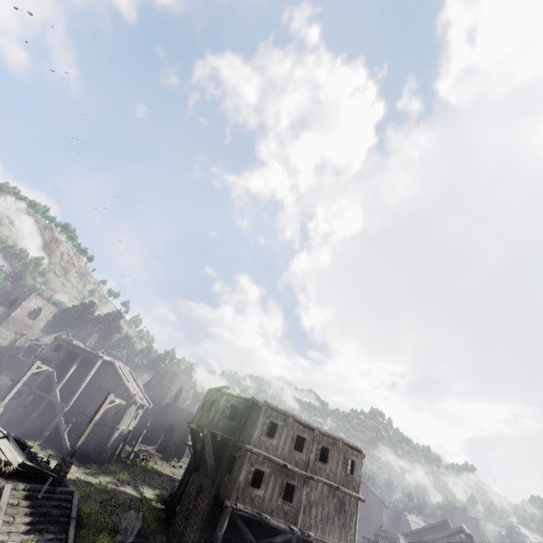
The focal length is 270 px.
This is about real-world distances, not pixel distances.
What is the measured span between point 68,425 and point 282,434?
23.7m

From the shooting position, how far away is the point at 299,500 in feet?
56.3

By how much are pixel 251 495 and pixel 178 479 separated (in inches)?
959

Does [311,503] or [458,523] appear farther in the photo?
[458,523]

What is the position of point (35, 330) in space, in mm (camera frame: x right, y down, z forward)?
(-47242, 11789, 54281)

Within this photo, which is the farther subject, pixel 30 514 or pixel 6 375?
pixel 6 375

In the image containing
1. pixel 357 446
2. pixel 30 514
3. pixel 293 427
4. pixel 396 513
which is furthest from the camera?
pixel 396 513

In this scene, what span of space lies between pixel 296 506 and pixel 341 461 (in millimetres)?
4412

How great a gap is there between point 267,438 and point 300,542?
5933mm

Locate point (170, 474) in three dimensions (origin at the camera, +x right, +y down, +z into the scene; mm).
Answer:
(-12837, 25728, 34375)

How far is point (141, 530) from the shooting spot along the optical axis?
18.0 m

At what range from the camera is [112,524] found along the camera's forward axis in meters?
16.0

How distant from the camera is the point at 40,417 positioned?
97.2 feet

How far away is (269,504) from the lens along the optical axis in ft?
53.4

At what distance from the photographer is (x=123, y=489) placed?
78.2 ft

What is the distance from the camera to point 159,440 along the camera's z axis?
134 feet

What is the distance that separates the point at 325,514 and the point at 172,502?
14087 millimetres

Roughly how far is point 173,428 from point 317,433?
34.8 metres

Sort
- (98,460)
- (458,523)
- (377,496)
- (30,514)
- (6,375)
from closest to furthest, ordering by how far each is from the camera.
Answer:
(30,514) < (98,460) < (6,375) < (377,496) < (458,523)

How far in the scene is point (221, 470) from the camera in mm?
17656

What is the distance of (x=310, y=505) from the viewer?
17.3 meters

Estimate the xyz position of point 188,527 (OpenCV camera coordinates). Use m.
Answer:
(-5.21, 16.11, 17.09)

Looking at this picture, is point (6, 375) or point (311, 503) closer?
point (311, 503)
